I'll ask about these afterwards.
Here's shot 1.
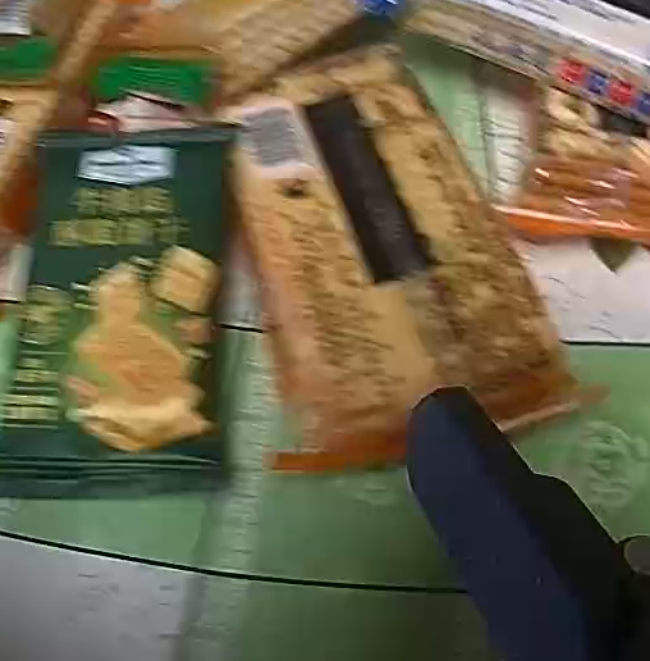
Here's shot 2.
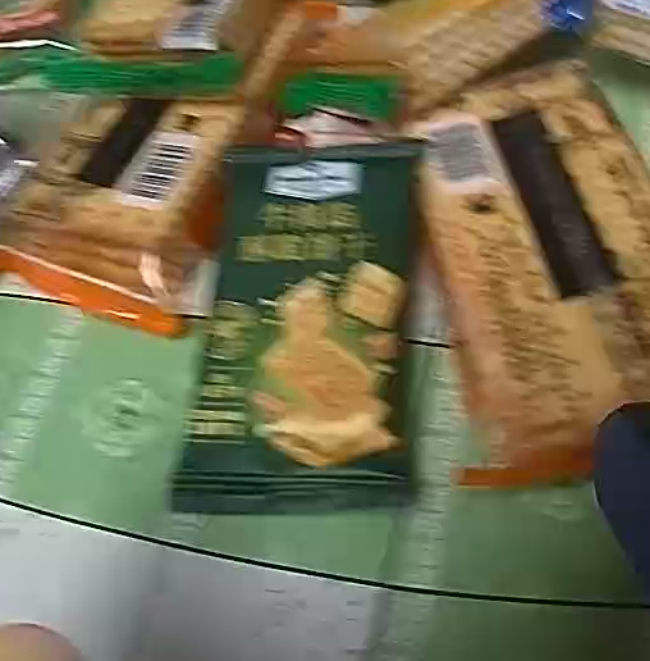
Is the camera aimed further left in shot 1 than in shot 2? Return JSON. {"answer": "no"}
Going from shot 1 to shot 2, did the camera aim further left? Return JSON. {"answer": "yes"}
